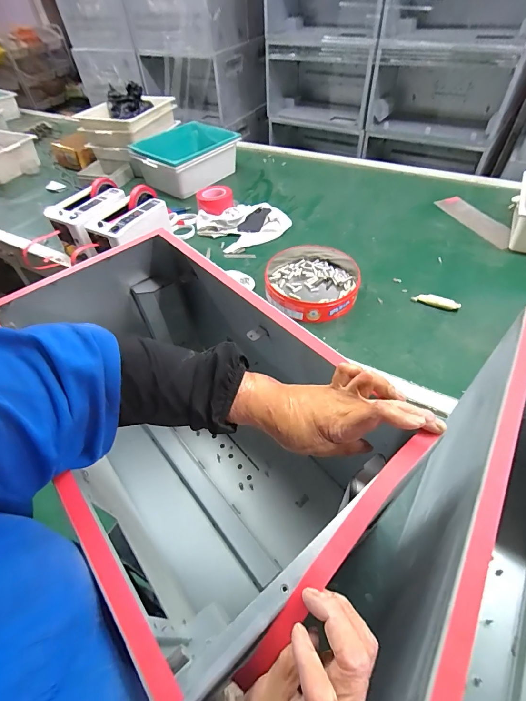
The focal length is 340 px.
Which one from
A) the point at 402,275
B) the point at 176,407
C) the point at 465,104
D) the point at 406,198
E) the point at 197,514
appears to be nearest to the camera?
the point at 176,407

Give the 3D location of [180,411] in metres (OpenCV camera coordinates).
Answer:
(-0.081, 0.061, 0.329)

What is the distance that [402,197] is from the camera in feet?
4.028

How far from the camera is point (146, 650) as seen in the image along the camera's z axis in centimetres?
22.5

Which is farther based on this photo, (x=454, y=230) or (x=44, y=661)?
(x=454, y=230)

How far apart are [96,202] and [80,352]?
919 millimetres

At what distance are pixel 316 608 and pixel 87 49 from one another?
258.9cm

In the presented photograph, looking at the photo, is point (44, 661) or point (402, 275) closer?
point (44, 661)

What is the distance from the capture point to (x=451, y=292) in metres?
0.905

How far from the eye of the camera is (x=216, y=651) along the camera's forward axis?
221 mm

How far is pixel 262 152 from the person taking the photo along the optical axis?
1.508 metres

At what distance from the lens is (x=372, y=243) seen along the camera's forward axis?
1076 mm

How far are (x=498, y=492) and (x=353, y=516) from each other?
0.398 ft

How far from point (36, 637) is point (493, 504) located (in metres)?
0.335

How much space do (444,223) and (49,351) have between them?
3.889 ft

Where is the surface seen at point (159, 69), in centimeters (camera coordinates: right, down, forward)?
(-51.8, -138.8, 174.5)

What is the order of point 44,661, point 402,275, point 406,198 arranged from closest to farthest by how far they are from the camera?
point 44,661
point 402,275
point 406,198

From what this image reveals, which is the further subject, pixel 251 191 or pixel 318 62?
pixel 318 62

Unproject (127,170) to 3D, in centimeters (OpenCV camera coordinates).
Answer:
(-56.3, -73.9, 143.1)

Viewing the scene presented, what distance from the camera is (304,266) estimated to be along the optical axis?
3.218 feet

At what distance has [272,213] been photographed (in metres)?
1.139

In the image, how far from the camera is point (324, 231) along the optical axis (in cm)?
112.1

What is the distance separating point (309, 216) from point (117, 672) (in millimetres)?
1198
